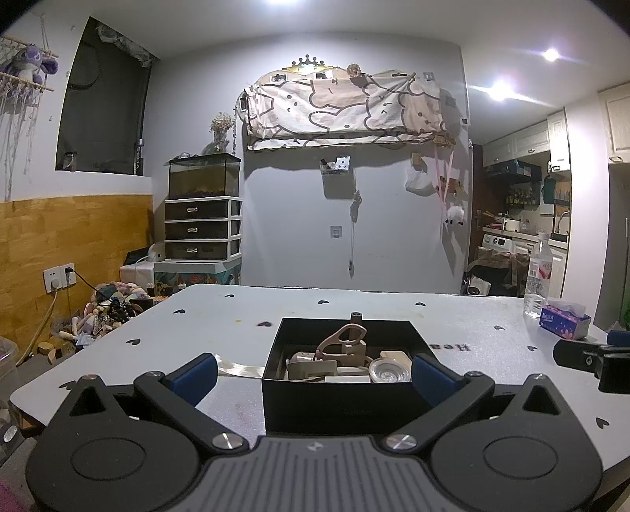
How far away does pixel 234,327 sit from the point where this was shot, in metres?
About 0.571 m from the camera.
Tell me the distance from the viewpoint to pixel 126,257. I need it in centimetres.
Roughly 125.0 cm from the viewpoint.
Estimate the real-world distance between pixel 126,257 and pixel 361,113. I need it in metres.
Somewhere around 1.347 m.
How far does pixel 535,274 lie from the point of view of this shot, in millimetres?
Its depth is about 617 mm.
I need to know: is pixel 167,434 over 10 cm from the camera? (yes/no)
No.
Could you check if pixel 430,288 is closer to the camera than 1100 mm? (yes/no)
No.
